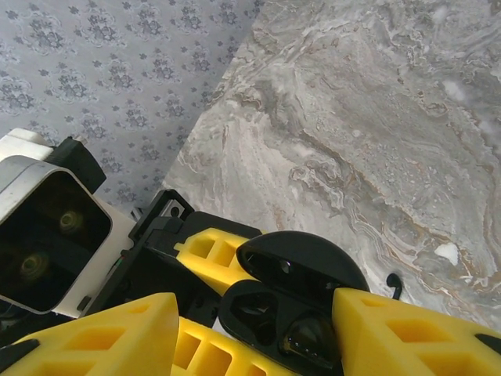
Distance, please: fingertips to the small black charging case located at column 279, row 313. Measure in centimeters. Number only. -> 1
